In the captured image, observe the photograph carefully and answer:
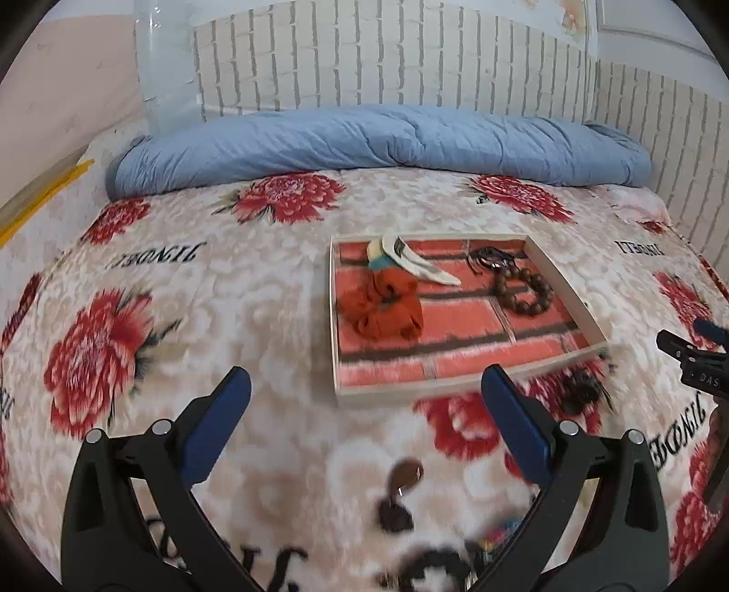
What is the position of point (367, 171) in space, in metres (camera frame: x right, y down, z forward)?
(0.010, -0.311, 0.695)

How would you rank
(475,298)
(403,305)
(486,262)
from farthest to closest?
(486,262), (475,298), (403,305)

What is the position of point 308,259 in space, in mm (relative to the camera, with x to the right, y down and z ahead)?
(-82, -45, 409)

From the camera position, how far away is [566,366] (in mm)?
260

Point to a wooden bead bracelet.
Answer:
(545, 290)

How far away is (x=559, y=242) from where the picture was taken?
0.45 m

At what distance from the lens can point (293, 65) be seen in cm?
80.0

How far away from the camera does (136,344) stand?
0.913ft

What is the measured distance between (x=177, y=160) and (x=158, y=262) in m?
0.42

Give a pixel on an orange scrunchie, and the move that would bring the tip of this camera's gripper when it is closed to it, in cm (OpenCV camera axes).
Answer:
(383, 309), offset (2.0, -1.4, 16.0)

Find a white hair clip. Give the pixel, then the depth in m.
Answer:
(420, 263), 0.378 m

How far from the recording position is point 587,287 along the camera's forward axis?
37.0 centimetres

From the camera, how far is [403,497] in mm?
185

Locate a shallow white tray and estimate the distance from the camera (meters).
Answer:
(335,319), 0.296 meters

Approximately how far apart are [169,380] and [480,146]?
0.85 meters

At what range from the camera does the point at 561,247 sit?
444mm

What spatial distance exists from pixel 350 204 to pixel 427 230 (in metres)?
0.17

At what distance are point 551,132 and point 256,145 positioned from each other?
937 mm

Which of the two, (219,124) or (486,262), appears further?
(219,124)

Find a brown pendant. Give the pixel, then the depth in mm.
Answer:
(404, 473), 197 mm

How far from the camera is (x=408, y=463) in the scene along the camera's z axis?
0.20 m

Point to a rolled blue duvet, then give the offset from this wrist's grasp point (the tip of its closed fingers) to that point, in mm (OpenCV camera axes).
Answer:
(377, 146), offset (36, -408, 536)

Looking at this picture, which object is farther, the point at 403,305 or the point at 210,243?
the point at 210,243
